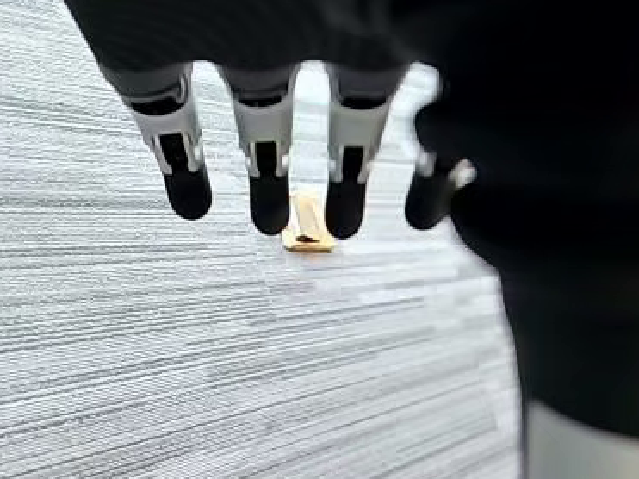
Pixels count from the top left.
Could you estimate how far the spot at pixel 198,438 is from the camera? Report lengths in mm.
625 mm
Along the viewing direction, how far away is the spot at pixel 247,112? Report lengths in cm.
15.1 cm
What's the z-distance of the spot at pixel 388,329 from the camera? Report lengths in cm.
85.7 cm
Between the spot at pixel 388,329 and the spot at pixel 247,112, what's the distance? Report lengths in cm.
74.1 cm
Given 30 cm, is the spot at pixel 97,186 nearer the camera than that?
no
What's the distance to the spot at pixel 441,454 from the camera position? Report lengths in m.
0.833 m
